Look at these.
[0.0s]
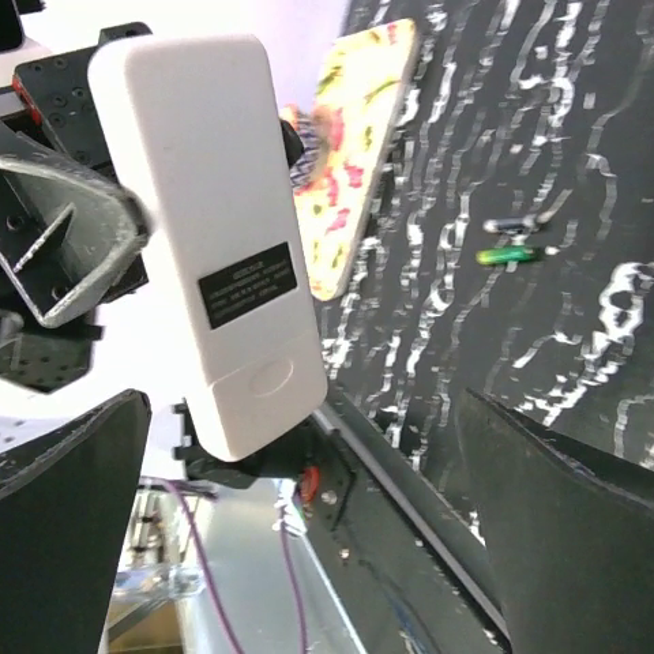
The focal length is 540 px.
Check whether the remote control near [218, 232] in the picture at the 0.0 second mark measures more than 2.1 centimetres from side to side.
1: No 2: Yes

2: Yes

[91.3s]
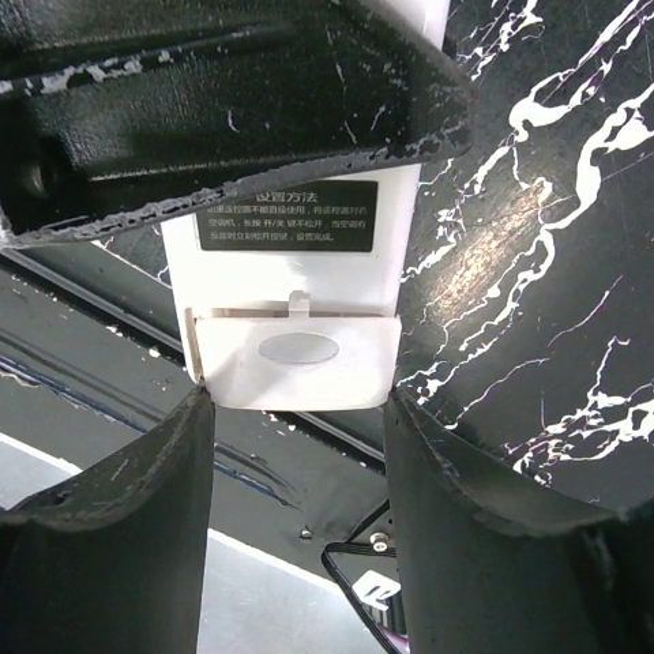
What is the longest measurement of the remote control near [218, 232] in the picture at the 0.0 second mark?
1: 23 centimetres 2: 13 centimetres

2: 13 centimetres

